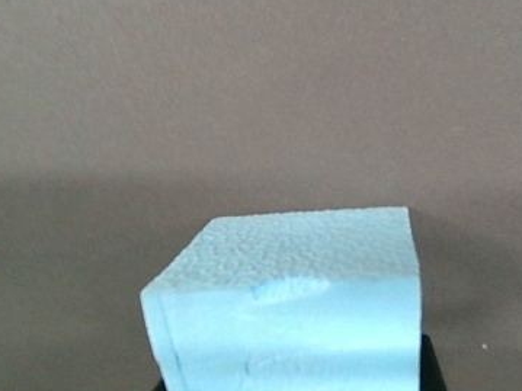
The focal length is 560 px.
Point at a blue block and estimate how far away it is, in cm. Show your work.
Pixel: (284, 319)
Opposite edges: (159, 363), (418, 363)
Span in pixels = 418 - 159 = 259 px
Actual span: about 5.5 cm
Distance from the camera = focal length * actual span / span in pixels = 560 * 5.5 / 259 = 11.9 cm
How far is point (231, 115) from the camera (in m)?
0.168
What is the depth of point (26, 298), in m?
0.183
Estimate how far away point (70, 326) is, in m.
0.184
